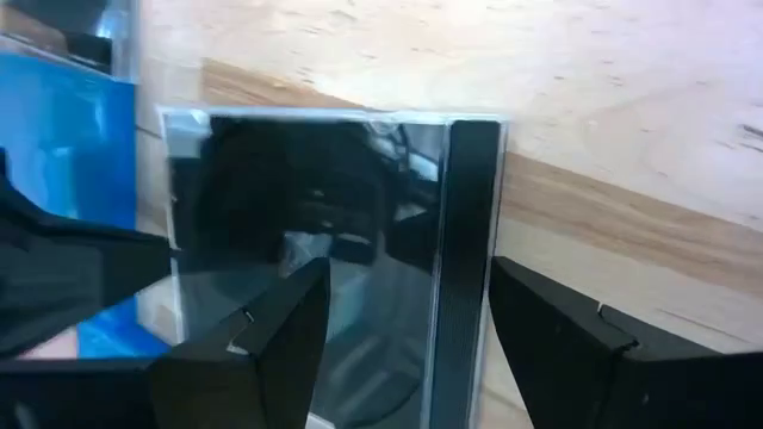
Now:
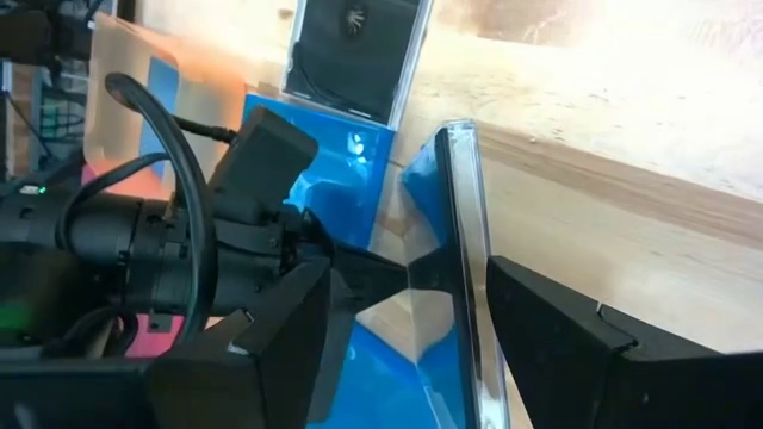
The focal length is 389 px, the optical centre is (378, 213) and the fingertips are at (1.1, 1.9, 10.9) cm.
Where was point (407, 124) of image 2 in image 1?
[145, 73]
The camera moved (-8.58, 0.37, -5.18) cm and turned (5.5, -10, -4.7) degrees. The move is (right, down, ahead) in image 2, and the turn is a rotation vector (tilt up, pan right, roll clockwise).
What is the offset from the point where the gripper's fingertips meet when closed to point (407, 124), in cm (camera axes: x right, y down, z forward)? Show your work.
Same point in image 1: (145, 73)
Lens distortion: small
Without the rotation = (145, 73) rotated by (-5.5, 10, 4.7) degrees = (244, 109)
Parallax in x = 244 - 407 = -163 px
Pixels from centre = 244 - 378 = -134 px
Depth = (focal length * move right - pixels from centre * move ahead) / parallax = (389 * (-8.58) - (-134) * (-5.18)) / (-163) = (-3337.62 - 694.12) / (-163) = -4031.74 / (-163) = 24.7 cm
Right of the camera = (x - centre x) * depth / focal length = (407 - 378) * 24.7 / 389 = 1.8 cm
Down from the camera = (y - centre y) * depth / focal length = (124 - 213) * 24.7 / 389 = -5.7 cm
From the fingertips = (right, down, depth) - fingertips = (1.8, -5.7, 24.7) - (1.1, 1.9, 10.9) = (0.7, -7.6, 13.8) cm
Is that point where the fingertips would close? no
